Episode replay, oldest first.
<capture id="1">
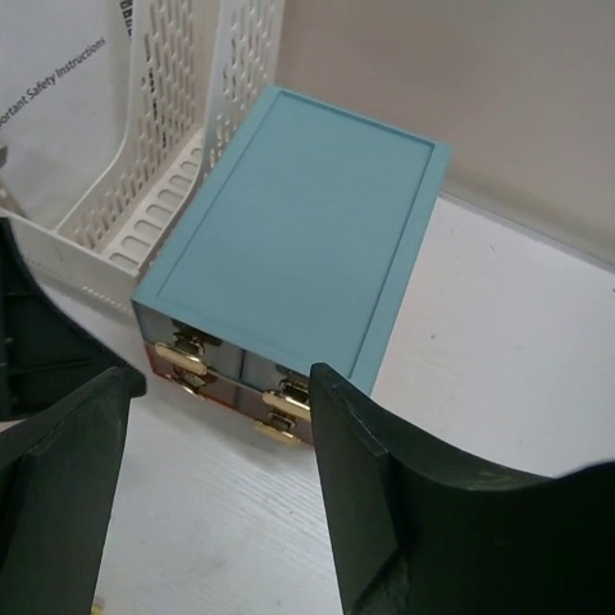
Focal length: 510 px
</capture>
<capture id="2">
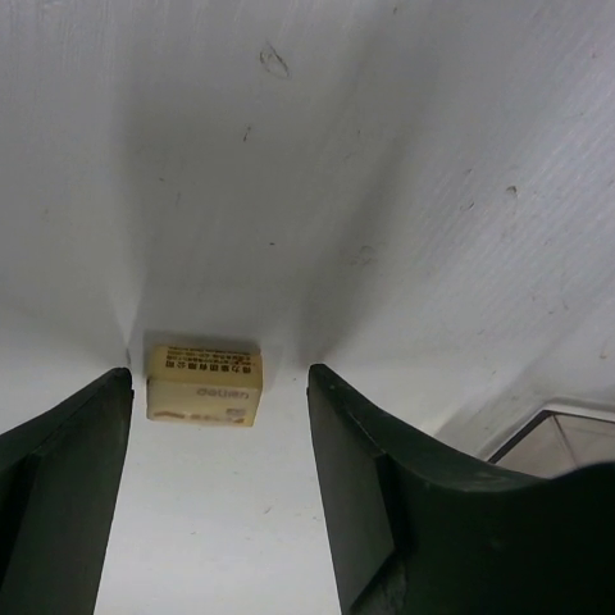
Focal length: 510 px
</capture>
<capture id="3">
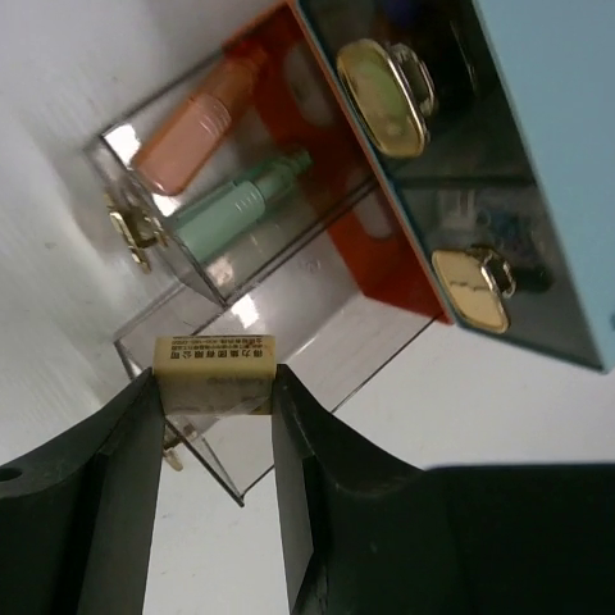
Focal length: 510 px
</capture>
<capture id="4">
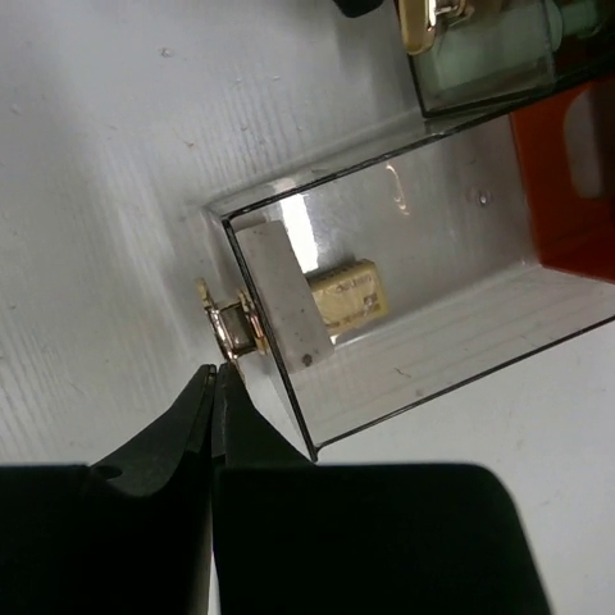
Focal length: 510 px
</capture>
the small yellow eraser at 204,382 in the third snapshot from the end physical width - 1.2 inches.
